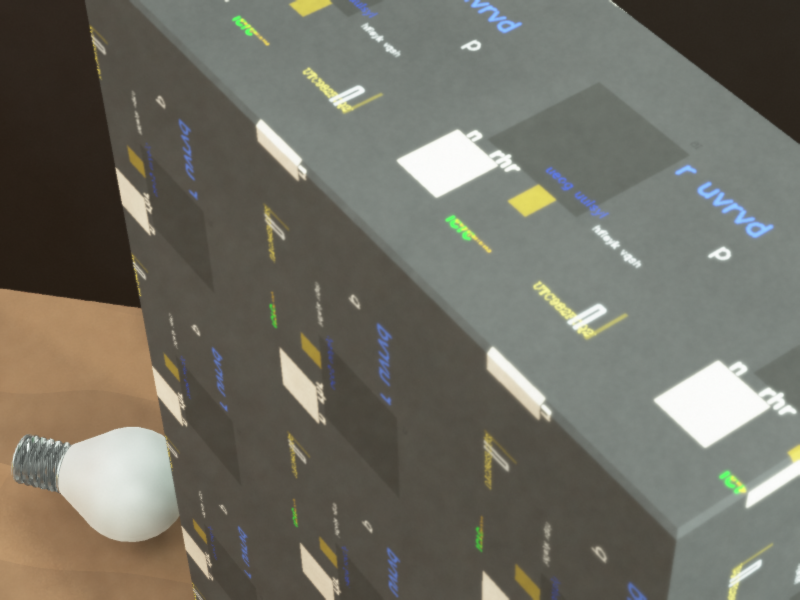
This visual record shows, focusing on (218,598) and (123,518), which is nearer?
(218,598)

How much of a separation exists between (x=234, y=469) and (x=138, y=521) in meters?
0.123

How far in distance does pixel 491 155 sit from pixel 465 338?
33 millimetres

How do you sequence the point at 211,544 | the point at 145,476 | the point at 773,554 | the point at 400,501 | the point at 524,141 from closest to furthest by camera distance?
the point at 773,554 → the point at 524,141 → the point at 400,501 → the point at 211,544 → the point at 145,476

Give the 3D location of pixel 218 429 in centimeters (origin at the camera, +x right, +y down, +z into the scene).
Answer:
(-3.5, 2.5, 35.2)

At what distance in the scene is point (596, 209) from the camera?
251 millimetres

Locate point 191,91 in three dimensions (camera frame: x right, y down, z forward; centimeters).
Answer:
(-3.2, -3.2, 28.1)

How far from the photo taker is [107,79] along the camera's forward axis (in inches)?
12.31

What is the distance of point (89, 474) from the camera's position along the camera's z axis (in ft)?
1.546

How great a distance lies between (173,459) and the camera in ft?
1.283

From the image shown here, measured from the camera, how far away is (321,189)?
0.256 metres

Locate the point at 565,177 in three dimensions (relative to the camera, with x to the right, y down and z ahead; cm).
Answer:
(2.3, -1.7, 25.5)

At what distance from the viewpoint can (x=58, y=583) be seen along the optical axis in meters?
0.480

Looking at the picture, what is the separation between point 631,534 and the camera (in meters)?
0.223

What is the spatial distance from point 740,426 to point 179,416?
0.171 meters

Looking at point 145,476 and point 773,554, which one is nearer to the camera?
point 773,554

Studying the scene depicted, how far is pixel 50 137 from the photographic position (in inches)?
39.50

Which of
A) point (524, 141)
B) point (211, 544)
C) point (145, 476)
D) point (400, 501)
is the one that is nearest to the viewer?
point (524, 141)

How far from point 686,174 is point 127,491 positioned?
0.814ft

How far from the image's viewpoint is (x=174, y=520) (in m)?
0.480

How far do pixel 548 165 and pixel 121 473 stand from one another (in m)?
0.239

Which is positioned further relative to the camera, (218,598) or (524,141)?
(218,598)
